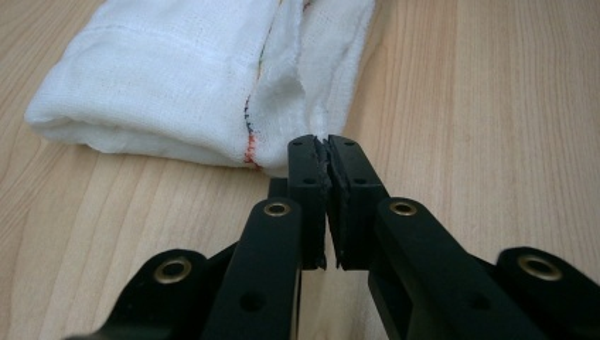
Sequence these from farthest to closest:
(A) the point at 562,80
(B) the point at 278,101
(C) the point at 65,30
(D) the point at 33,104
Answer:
(C) the point at 65,30
(A) the point at 562,80
(D) the point at 33,104
(B) the point at 278,101

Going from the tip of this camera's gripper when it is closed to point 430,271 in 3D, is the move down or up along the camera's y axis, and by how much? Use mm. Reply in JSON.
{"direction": "down", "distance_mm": 17}

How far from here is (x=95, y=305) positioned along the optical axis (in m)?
0.116

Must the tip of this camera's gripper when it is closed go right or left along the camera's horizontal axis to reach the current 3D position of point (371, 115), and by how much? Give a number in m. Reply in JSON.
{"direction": "right", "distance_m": 0.024}

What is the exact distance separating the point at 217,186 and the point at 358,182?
0.243ft

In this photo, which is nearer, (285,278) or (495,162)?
(285,278)

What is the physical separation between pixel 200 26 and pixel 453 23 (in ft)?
0.451

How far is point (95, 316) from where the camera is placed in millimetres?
114

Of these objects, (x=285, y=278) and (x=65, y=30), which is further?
(x=65, y=30)

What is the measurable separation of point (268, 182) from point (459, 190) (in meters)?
0.082

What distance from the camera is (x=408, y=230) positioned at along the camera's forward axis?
68 millimetres

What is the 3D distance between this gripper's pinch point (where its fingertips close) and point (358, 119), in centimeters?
4.7

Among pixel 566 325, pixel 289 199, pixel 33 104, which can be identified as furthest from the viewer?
pixel 33 104

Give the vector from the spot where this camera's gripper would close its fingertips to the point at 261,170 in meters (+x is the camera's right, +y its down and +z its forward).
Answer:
(-0.027, -0.002, 0.023)

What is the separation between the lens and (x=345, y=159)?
0.092 m

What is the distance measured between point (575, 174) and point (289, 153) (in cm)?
12.6

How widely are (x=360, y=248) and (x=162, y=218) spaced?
88 mm

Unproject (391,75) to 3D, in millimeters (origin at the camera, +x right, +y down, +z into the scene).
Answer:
(47, -49, 158)

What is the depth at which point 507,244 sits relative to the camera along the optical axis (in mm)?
119

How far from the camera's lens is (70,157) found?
0.476 feet

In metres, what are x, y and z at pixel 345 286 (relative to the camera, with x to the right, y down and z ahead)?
(0.017, 0.044, 0.115)

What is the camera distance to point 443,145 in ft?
0.456

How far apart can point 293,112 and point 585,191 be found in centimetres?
12.5

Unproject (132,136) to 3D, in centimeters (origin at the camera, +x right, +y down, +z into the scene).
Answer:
(-7.3, -1.5, 13.3)

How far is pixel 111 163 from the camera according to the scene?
0.468 ft

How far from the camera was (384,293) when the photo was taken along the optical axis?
2.95 inches

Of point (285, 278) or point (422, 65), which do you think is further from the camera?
point (422, 65)
